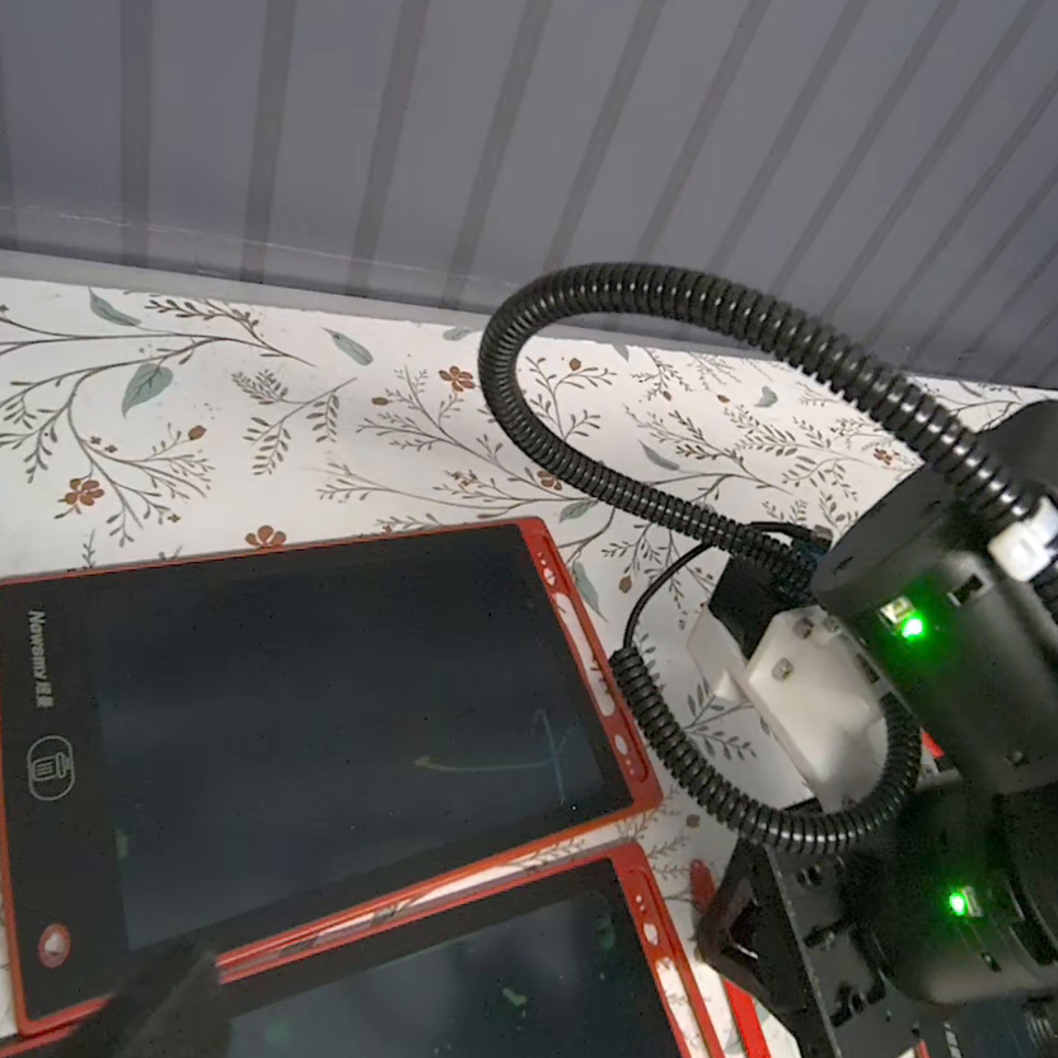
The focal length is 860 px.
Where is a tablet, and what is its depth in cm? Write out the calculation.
Position in the image: (291, 730)
Endpoints: (230, 556), (345, 927)
Span in the image = sqrt((345 - 230)**2 + (927 - 556)**2) = 388 px
Real span ~ 14.3 cm
Depth = focal length * real span / span in the image = 860 * 14.3 / 388 = 31.7 cm
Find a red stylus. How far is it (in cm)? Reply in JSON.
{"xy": [757, 1053], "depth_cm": 30.9}
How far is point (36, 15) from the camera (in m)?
0.36
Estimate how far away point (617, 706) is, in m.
0.38
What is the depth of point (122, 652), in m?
0.31
